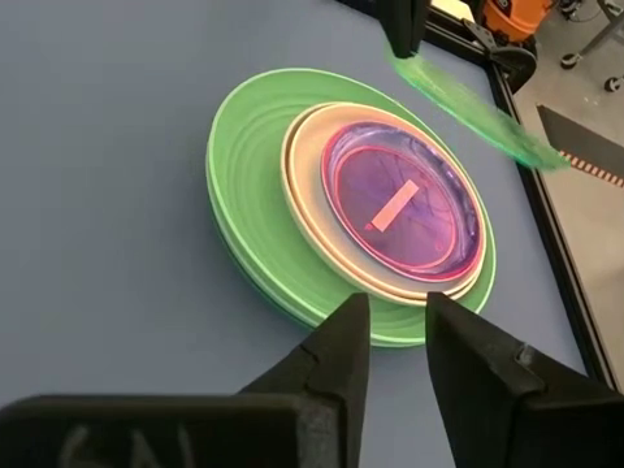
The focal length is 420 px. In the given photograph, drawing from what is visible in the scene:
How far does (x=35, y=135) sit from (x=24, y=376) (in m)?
0.16

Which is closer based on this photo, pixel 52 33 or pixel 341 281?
pixel 341 281

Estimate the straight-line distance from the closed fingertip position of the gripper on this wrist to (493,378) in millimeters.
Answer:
45

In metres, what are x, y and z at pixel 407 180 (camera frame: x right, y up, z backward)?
(0.086, 0.048, -0.373)

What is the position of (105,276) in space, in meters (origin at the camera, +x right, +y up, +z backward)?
(-0.126, -0.026, -0.272)

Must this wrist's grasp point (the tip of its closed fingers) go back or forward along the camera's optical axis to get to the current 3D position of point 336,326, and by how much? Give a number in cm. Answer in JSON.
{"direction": "back", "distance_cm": 2.5}

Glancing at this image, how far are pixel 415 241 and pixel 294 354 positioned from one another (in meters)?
0.28

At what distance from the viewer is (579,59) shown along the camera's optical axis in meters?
3.27

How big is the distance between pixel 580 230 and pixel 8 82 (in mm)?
2590

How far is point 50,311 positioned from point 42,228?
0.05 metres

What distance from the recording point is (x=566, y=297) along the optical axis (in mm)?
443

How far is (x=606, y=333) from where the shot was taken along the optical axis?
6.191 ft

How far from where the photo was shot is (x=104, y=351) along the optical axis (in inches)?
9.90

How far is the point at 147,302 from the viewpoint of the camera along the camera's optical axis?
0.27 m

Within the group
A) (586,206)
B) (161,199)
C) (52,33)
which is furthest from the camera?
(586,206)

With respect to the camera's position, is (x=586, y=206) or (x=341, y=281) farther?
(x=586, y=206)

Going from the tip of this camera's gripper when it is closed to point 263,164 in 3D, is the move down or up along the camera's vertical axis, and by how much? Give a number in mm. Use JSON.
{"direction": "up", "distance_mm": 72}

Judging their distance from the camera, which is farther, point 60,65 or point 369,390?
point 60,65

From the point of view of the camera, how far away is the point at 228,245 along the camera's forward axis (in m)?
0.26

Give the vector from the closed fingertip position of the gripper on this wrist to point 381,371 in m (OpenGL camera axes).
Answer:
(0.032, -0.084, -0.206)

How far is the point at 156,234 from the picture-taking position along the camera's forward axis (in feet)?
0.98

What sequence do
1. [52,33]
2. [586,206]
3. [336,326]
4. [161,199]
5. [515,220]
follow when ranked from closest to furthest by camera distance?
[336,326]
[161,199]
[52,33]
[515,220]
[586,206]

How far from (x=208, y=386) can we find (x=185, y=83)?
25.4cm

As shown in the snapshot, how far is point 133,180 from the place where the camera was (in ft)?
1.02

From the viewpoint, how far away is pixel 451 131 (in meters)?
0.51

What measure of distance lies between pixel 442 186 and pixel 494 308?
0.429 feet

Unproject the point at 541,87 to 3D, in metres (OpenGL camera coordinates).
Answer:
(1.658, 1.059, -2.884)
